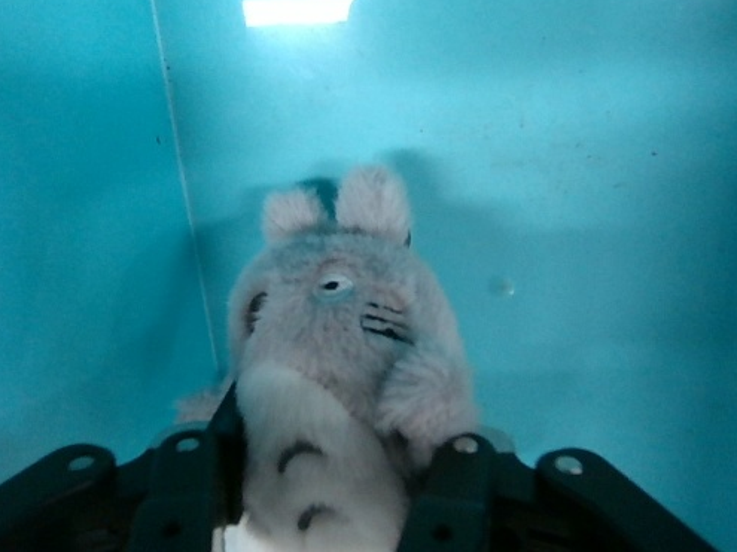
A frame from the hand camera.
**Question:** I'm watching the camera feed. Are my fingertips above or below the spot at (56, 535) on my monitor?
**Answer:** Above.

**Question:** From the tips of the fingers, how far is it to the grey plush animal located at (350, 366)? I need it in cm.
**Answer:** 4.7cm.

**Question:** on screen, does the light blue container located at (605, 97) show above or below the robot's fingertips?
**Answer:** Above.

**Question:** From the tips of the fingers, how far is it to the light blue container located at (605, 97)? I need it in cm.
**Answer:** 12.4cm.

